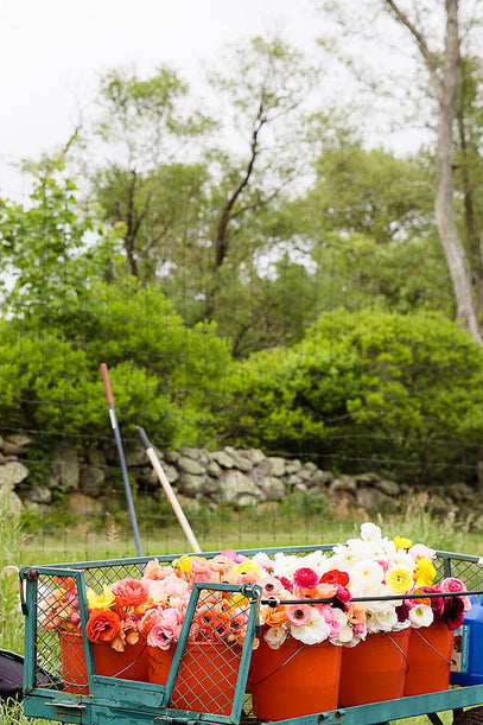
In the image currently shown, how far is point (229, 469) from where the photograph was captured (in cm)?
1227

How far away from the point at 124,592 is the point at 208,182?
17.7m

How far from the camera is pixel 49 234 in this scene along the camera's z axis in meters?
10.6

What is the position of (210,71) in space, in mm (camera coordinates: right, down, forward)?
(-560, -5202, 20032)

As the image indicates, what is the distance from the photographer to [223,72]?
20043 millimetres

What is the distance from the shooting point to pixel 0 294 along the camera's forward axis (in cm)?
1037

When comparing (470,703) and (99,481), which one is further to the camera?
(99,481)

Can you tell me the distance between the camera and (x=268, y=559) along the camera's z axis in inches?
137

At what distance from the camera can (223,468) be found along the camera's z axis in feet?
40.1

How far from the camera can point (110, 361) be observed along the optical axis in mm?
10820

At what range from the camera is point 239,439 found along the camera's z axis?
12644 millimetres

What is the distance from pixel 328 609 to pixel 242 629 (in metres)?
0.28

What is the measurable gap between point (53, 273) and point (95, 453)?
1.77m

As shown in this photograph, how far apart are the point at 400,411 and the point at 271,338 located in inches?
140

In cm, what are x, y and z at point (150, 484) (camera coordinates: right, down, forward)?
(-96, 129, 1157)

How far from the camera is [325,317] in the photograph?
45.9 ft

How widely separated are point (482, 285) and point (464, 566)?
55.3 feet

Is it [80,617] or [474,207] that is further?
[474,207]

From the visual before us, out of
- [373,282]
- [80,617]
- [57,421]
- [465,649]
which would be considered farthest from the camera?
[373,282]

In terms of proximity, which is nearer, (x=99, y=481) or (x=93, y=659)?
(x=93, y=659)

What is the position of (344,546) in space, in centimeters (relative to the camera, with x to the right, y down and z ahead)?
(35, 62, 370)

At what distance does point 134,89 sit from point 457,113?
19.7ft

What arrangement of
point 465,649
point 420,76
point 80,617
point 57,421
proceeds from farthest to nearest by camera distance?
point 420,76 → point 57,421 → point 465,649 → point 80,617
